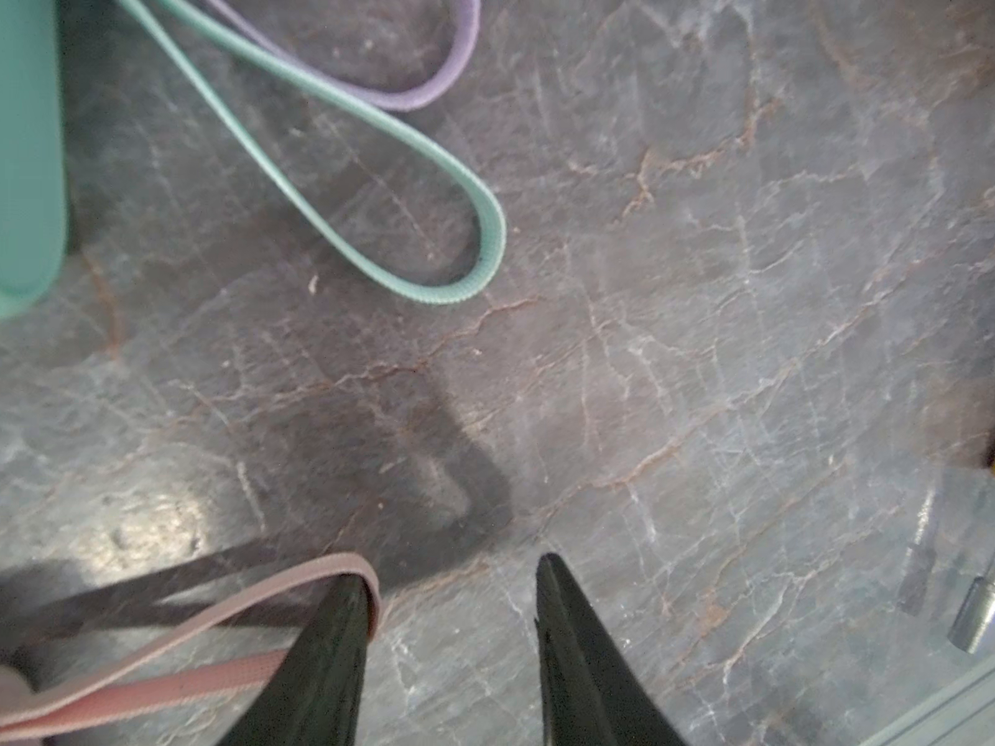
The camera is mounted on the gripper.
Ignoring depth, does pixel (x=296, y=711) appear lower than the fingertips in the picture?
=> Yes.
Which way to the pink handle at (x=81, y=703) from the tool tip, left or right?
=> Left, as far as I can tell.
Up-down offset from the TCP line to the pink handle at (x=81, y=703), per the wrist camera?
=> Nudge it 0.8 cm down.
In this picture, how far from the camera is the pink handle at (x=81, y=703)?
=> About 8.5 cm from the camera.
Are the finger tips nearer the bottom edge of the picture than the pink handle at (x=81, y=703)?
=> No.
